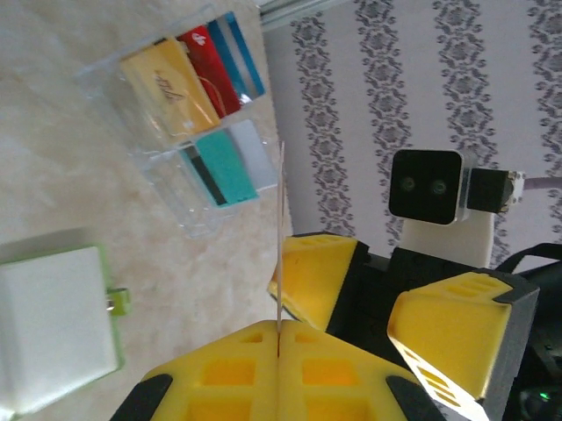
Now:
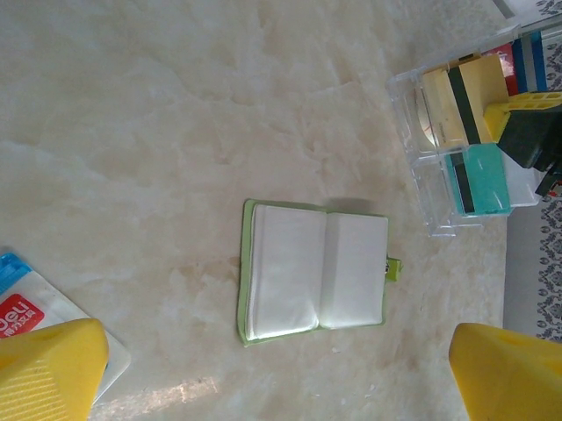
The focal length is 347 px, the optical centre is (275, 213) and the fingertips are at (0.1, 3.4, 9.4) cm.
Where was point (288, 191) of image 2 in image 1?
out of view
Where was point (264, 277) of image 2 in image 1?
out of view
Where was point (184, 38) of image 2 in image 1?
out of view
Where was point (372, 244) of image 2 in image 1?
[77, 284]
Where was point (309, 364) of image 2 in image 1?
out of view
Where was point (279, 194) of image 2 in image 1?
out of view
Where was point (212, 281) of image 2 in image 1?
out of view
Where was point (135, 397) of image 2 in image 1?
out of view
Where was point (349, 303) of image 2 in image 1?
[59, 368]
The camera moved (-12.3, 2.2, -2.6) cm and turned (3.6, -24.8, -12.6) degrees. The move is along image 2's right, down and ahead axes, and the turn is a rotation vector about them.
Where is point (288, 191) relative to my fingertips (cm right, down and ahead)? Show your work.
Same point in image 1: out of view, so can't triangulate
Estimated depth ≈ 27.3 cm
Right of the camera = (x − centre x) × depth / focal length = (288 − 275) × 27.3 / 347 = 1.0 cm
Down from the camera = (y − centre y) × depth / focal length = (191 − 213) × 27.3 / 347 = -1.7 cm
Offset = (right, down, depth) − fingertips = (1.0, -1.7, 27.3) − (0.1, 3.4, 9.4) = (0.9, -5.1, 17.9) cm
Between the fingers? no
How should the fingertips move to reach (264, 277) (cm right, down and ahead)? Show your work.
Same point in image 1: out of view, so can't triangulate
Estimated depth ≈ 25.3 cm
Right of the camera = (x − centre x) × depth / focal length = (264 − 275) × 25.3 / 347 = -0.8 cm
Down from the camera = (y − centre y) × depth / focal length = (277 − 213) × 25.3 / 347 = 4.7 cm
Offset = (right, down, depth) − fingertips = (-0.8, 4.7, 25.3) − (0.1, 3.4, 9.4) = (-0.9, 1.3, 15.9) cm
Between the fingers? no
